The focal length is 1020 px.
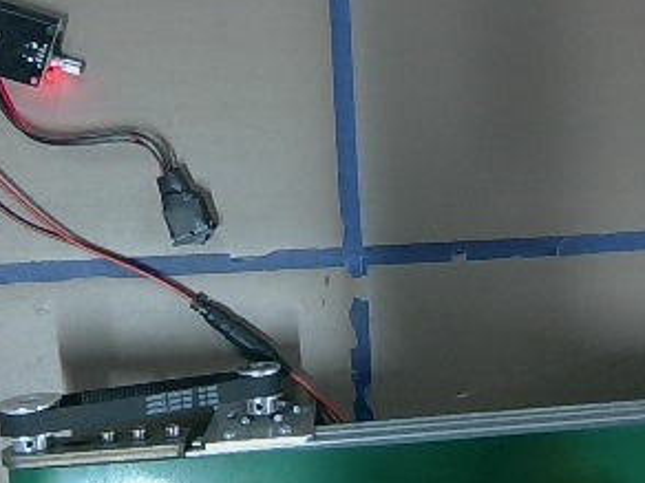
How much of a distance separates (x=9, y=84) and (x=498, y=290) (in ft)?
0.865

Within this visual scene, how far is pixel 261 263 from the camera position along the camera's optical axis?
516 mm

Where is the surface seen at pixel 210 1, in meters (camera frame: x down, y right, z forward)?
(-0.119, -0.055, 0.502)

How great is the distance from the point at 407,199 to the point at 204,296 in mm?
113

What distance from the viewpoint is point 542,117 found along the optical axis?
50.8cm

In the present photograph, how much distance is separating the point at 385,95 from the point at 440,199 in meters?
0.059

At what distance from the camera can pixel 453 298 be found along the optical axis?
51.9 centimetres

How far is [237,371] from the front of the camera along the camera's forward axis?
0.487 metres

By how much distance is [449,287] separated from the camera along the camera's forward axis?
518mm

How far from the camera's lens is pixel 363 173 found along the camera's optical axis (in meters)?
0.512

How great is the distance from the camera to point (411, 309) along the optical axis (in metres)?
0.520

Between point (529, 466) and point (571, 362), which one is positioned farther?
point (571, 362)

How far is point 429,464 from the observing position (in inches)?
17.86

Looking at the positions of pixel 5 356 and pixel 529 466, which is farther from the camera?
pixel 5 356

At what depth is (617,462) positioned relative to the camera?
1.487 feet

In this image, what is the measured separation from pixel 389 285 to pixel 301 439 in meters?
0.100

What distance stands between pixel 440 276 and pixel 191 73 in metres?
0.161

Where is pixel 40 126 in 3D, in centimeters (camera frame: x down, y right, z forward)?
(-5.7, -13.9, 51.0)

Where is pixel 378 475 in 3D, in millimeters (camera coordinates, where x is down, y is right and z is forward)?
(102, 25, 454)

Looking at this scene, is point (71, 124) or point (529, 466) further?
point (71, 124)

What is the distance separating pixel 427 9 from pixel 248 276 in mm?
161
